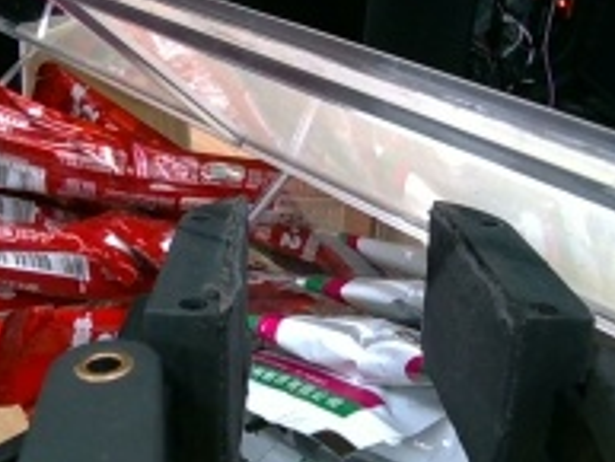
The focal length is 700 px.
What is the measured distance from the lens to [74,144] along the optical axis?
220 mm

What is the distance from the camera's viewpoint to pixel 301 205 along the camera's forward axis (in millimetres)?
228

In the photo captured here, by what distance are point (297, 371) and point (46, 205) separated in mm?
119

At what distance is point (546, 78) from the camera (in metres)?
1.883

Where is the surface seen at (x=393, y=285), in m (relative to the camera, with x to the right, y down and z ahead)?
(0.023, 0.015, 0.188)

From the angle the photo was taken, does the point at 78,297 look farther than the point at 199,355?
Yes

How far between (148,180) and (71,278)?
0.039m

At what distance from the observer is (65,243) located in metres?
0.188

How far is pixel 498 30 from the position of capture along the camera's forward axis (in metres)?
1.772

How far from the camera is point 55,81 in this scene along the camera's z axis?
0.255 meters

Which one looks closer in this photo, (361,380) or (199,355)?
(199,355)

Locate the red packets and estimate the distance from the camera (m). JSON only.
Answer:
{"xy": [4, 221], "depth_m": 0.222}

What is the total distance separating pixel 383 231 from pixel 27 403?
107 millimetres

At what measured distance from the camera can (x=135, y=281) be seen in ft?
0.660

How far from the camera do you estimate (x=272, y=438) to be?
0.608 feet

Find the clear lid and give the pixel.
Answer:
(498,125)

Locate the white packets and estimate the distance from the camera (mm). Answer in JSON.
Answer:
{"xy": [342, 348], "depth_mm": 167}

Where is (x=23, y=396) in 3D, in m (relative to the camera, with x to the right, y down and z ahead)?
(-0.071, 0.041, 0.169)
